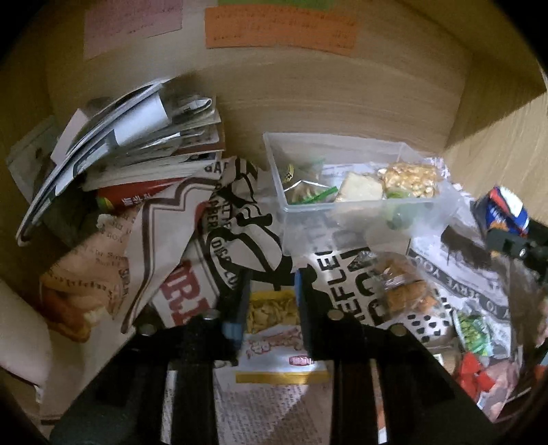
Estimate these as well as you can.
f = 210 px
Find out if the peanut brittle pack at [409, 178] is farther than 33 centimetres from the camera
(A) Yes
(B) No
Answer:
B
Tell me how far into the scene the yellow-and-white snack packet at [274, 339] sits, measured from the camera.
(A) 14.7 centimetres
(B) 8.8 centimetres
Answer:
A
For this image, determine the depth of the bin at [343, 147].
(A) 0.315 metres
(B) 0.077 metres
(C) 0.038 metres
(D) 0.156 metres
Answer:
A
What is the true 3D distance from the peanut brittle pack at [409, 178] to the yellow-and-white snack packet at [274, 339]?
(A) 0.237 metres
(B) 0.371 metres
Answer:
A
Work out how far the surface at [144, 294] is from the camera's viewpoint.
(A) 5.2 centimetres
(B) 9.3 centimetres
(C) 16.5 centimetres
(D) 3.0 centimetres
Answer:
C
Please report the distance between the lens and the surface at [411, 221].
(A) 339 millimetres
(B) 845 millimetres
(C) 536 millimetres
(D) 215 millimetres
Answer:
D
